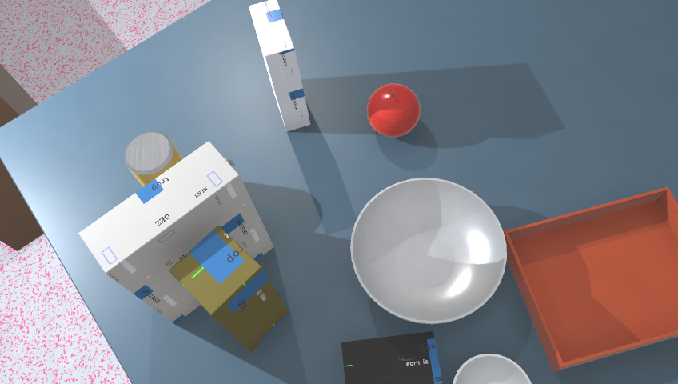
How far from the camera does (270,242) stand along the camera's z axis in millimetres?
790

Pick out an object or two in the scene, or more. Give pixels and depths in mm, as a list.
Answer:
- bowl [428,250]: 785 mm
- box [231,288]: 585 mm
- tray [600,277]: 753 mm

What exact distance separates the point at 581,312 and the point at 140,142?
0.612m

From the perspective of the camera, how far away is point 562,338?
28.44 inches

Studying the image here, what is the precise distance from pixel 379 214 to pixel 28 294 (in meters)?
1.416

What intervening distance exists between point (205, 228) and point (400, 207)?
0.281 meters

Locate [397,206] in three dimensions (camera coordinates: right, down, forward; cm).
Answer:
(8.1, 1.9, 79.7)

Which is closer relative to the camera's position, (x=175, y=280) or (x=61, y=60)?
(x=175, y=280)

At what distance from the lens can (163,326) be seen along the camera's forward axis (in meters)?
0.769

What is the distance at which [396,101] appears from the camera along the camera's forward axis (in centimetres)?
81.6

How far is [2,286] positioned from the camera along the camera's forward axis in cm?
176.8

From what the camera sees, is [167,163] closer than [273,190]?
Yes

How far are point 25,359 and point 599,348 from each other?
157.9cm

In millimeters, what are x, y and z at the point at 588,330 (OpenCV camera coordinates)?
(315, 174, 724)

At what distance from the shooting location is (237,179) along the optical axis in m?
0.620

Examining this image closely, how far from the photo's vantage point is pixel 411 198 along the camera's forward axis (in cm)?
79.6

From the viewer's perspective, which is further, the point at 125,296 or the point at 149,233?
the point at 125,296

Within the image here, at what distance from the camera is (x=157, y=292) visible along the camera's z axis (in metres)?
0.674
